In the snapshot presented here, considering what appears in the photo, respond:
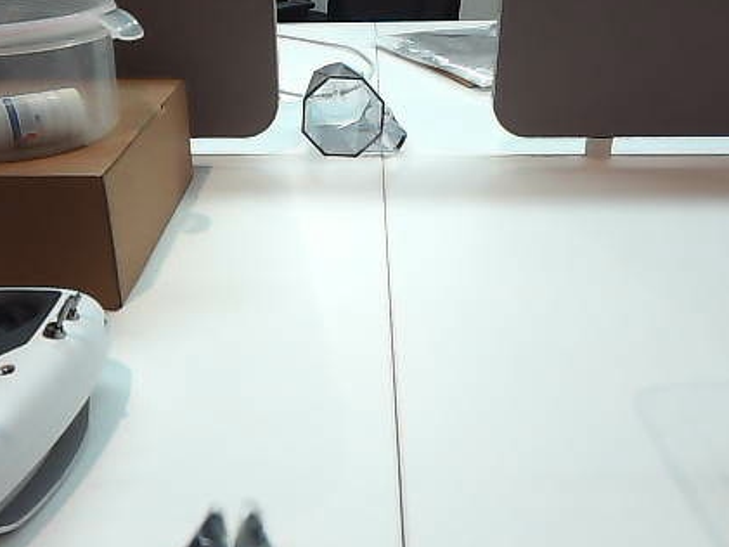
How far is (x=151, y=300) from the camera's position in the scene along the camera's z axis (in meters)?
0.508

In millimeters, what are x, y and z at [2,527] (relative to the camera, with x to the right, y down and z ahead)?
(-148, 104, 320)

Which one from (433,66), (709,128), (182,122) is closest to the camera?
(182,122)

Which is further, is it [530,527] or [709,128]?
[709,128]

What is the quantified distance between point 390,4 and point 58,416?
2.272 m

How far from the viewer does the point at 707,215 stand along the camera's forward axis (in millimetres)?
632

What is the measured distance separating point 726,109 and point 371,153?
316 millimetres

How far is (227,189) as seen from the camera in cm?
68.0

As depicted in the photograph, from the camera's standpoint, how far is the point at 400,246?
0.579 m

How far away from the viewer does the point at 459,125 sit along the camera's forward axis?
2.759 feet

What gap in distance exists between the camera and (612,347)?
18.38 inches

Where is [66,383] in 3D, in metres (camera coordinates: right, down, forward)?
(-0.134, 0.050, 0.350)

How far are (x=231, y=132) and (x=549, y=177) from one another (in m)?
0.292

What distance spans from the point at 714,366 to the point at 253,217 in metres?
0.344

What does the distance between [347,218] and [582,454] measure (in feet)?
0.967

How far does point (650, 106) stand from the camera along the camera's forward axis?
71.5cm

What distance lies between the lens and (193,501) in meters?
0.352

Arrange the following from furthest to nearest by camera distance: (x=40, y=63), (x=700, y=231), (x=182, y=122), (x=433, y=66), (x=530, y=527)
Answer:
(x=433, y=66)
(x=182, y=122)
(x=700, y=231)
(x=40, y=63)
(x=530, y=527)

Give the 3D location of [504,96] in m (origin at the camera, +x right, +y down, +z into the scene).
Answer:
(0.126, -0.160, 0.712)

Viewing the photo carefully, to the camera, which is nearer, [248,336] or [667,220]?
[248,336]

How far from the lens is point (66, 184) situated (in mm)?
457

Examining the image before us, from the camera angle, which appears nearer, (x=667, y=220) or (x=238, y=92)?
(x=667, y=220)

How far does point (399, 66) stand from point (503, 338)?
0.687 meters
